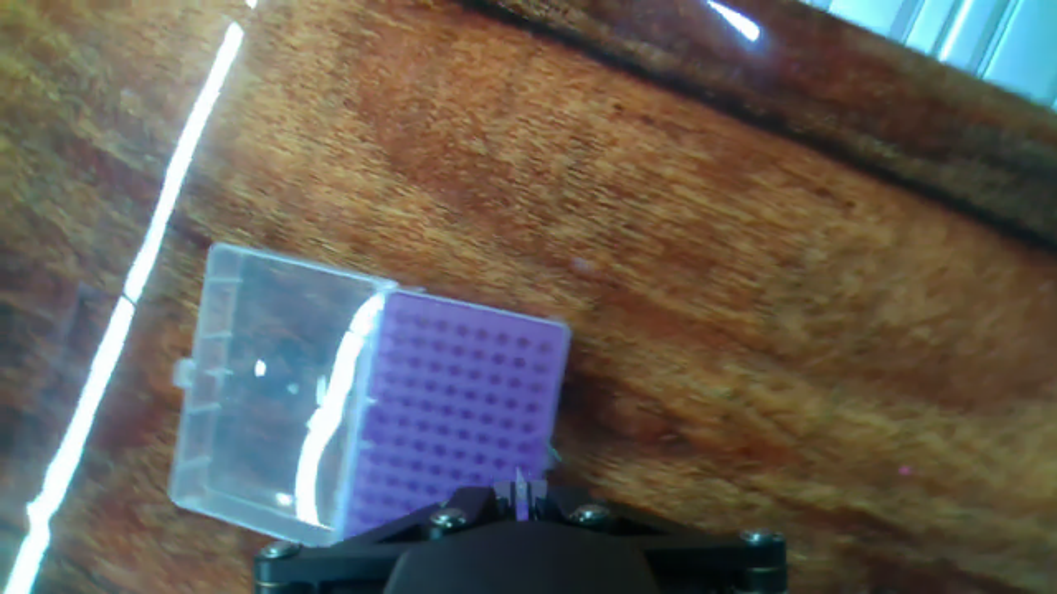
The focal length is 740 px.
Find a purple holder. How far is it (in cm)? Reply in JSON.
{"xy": [464, 386], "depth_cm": 32.3}
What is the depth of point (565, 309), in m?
0.365
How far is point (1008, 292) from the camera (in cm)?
35.5
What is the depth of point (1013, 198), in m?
0.352
